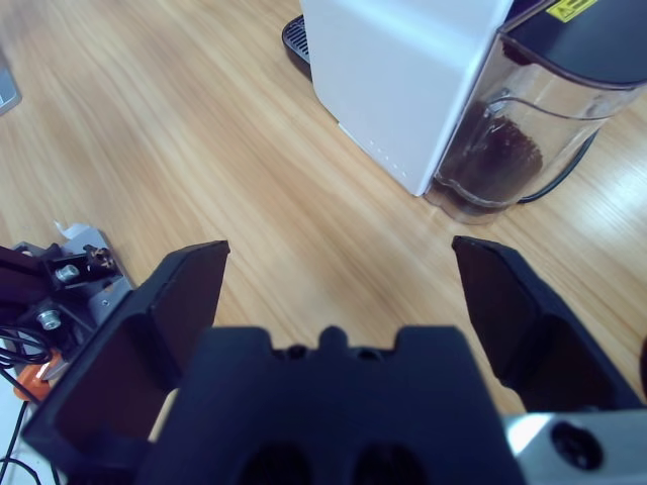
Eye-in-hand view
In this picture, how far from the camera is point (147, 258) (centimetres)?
It's roughly 29.6cm from the lens.
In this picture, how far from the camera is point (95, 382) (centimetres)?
It's roughly 6.1cm from the lens.
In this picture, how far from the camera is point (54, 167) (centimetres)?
It's roughly 33.8cm from the lens.
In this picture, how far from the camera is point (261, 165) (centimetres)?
It's roughly 32.3cm from the lens.
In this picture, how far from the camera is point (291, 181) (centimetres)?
It's roughly 31.5cm from the lens.
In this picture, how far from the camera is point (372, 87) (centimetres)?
It's roughly 24.2cm from the lens.
